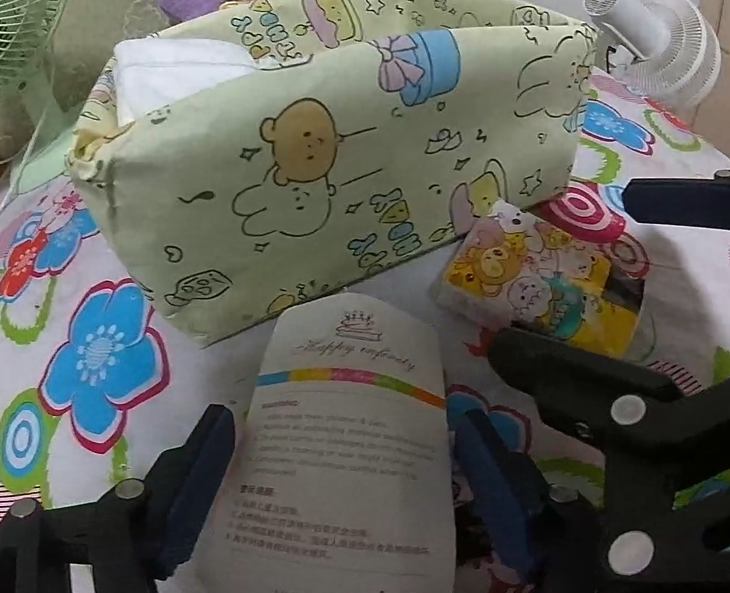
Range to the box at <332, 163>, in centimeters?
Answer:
around 10.7 cm
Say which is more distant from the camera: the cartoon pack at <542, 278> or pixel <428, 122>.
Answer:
the cartoon pack at <542, 278>
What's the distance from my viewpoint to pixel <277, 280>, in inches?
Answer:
around 5.4 in
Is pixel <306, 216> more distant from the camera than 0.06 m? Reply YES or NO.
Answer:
YES
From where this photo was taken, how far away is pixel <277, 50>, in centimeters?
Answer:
around 20.3 cm
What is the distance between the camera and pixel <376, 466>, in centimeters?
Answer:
around 10.2 cm
